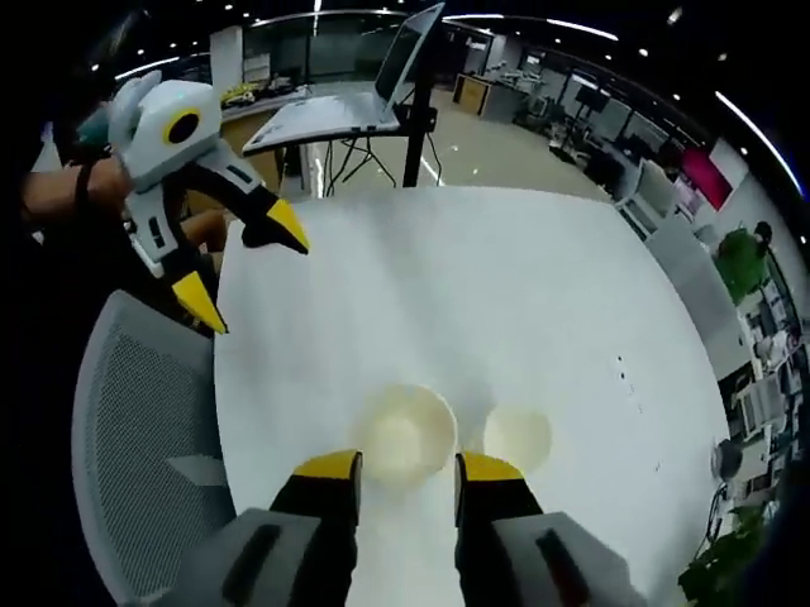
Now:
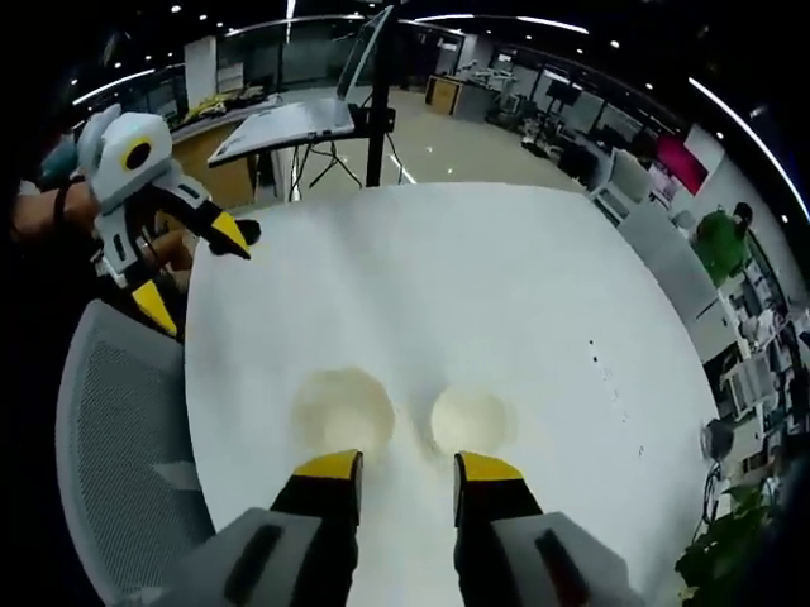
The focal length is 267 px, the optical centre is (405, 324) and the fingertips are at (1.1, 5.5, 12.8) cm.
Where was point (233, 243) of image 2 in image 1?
[290, 235]
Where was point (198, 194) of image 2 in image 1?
[250, 178]
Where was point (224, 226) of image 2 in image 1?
[281, 216]
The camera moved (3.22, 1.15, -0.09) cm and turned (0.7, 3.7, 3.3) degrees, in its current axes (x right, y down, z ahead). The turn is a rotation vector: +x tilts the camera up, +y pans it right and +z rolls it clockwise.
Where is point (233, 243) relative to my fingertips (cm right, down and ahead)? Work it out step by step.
Same point in image 1: (290, 235)
Lens distortion: too large to triangulate
Depth by eye ≈ 19.2 cm
Right of the camera ≈ -15.3 cm
Down from the camera ≈ -7.2 cm
Offset = (right, down, depth) - fingertips = (-15.3, -7.2, 19.2) - (1.1, 5.5, 12.8) = (-16.4, -12.7, 6.4) cm
Would the fingertips close on that exact spot? no
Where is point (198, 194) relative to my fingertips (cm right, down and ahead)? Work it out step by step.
Same point in image 1: (250, 178)
Lens distortion: too large to triangulate
Depth by eye ≈ 16.3 cm
Right of the camera ≈ -18.7 cm
Down from the camera ≈ -11.8 cm
Offset = (right, down, depth) - fingertips = (-18.7, -11.8, 16.3) - (1.1, 5.5, 12.8) = (-19.8, -17.3, 3.5) cm
Would the fingertips close on that exact spot? no
